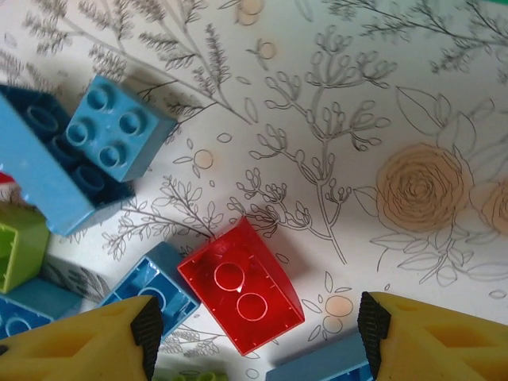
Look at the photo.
Query: Forward distance along the approach axis, fingertips to the red lego at (235, 275)? In centimetres, please.
Result: 3.1 centimetres.
Query: How far sideways must you move the gripper to be aligned with the red lego at (235, 275)? In centimetres, please.
Result: 1.0 centimetres left.
Query: Of the green container at (24, 230) and the light blue brick at (121, 132), which is nearer to your fingertips?
Result: The light blue brick.
